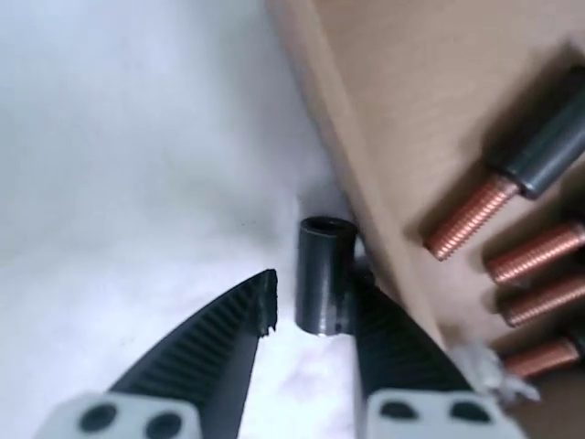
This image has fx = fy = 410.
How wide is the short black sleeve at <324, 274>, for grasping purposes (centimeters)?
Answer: It's about 1.6 centimeters across.
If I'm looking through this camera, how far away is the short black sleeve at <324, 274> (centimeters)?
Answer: Around 11.3 centimeters.
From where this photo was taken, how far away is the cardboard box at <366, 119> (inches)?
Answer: About 4.4 inches.
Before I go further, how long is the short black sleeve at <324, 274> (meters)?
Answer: 0.033 meters, roughly.
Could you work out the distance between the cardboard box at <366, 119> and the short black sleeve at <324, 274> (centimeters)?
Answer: It's about 4.4 centimeters.
